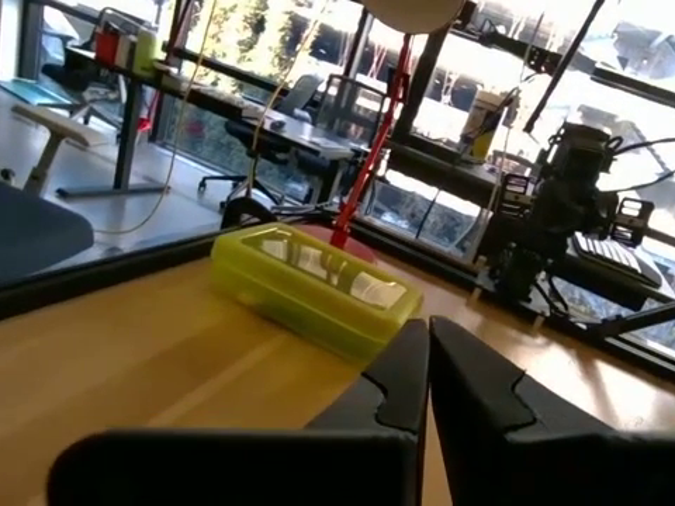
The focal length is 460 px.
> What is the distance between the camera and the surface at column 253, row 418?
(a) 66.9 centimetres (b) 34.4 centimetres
b
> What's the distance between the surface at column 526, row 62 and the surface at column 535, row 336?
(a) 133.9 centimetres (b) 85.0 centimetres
b
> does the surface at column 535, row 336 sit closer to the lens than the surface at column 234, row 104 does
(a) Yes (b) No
a
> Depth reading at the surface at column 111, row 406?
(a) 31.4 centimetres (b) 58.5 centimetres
a
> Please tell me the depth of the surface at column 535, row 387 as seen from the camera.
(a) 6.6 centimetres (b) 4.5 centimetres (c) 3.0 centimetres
a
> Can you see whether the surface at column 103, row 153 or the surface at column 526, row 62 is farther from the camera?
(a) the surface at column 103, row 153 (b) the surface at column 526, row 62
a
